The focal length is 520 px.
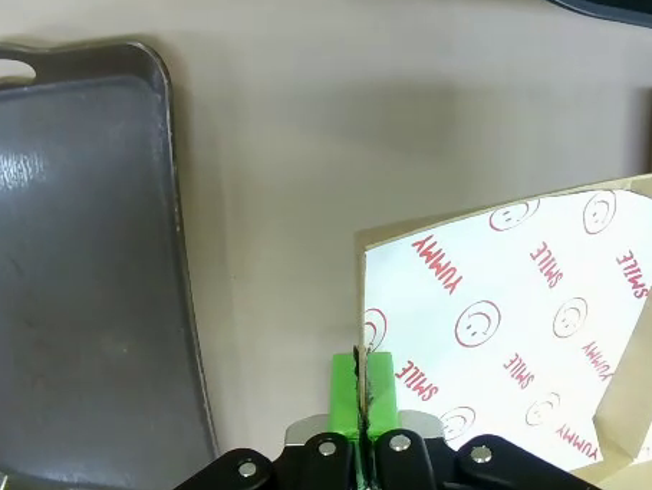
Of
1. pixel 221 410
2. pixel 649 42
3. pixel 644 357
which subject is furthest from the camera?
pixel 221 410

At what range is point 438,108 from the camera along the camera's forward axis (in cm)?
28.7

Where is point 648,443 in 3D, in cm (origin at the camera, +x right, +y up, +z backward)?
(27.1, -17.4, -36.2)

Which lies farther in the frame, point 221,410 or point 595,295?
point 221,410

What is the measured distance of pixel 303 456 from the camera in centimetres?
10.1

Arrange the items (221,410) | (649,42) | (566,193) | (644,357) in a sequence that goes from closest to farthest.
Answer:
1. (566,193)
2. (644,357)
3. (649,42)
4. (221,410)

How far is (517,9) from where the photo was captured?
0.868ft

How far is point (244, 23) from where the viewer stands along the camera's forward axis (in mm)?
277

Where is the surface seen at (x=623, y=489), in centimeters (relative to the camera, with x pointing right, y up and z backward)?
(25.4, -21.7, -36.5)

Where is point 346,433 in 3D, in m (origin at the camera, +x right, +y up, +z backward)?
(0.004, -0.042, -0.112)

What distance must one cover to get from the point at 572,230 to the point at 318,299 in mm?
203

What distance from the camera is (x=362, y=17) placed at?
10.74 inches

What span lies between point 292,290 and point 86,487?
28.6cm

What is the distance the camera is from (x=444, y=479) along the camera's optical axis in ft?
0.313

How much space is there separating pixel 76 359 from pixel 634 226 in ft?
1.203

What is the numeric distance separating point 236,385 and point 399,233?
10.09 inches

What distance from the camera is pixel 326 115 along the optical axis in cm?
29.2

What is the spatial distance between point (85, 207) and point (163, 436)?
0.600ft

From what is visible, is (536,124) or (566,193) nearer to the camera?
(566,193)

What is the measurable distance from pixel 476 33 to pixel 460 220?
0.181 metres

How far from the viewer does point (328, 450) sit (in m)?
0.101

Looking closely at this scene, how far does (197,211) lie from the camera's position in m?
0.315

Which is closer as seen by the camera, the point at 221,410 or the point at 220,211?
the point at 220,211
